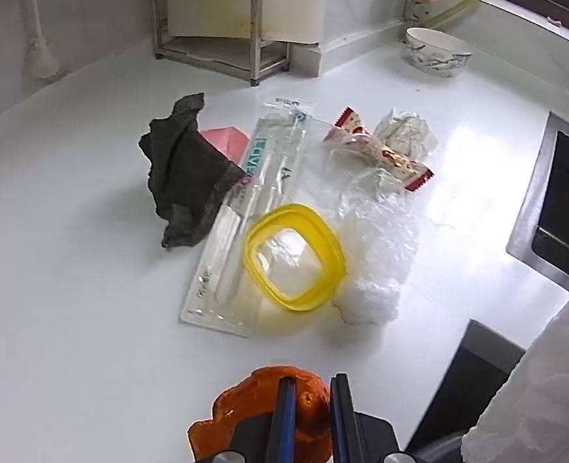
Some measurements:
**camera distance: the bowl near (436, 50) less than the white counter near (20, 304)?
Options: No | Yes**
No

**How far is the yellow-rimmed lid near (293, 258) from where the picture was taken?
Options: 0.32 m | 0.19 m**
0.32 m

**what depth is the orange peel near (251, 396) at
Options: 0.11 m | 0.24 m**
0.11 m

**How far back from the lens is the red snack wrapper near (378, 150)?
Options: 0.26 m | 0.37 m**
0.37 m

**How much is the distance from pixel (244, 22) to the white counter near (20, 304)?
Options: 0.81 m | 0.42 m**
0.42 m

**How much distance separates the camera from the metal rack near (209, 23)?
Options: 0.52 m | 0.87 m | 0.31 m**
0.52 m

